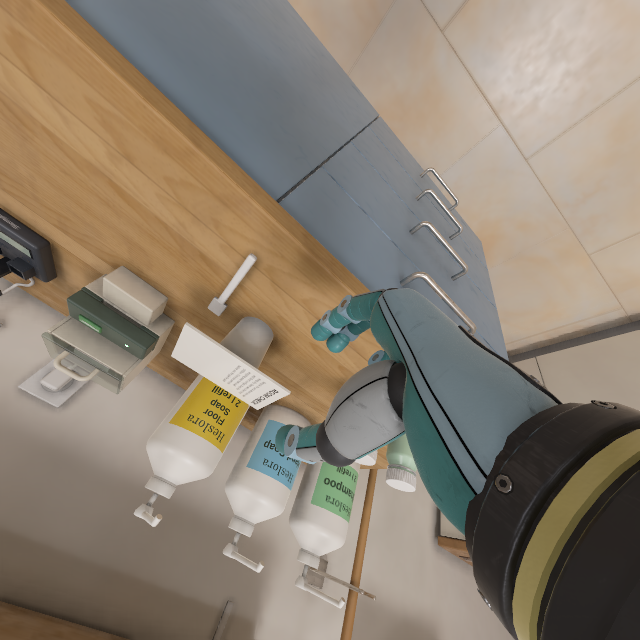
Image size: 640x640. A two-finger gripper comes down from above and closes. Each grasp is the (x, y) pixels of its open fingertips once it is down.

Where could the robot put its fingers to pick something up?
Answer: [[221, 279], [240, 295]]

